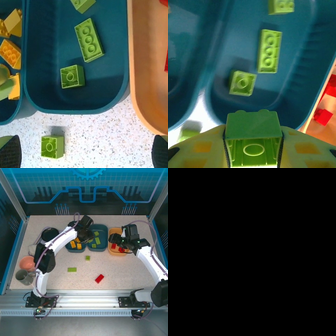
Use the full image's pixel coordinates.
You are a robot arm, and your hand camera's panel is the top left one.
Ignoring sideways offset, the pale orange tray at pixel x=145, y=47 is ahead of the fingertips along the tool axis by 17.9 cm.
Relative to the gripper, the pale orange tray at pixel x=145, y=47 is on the right.
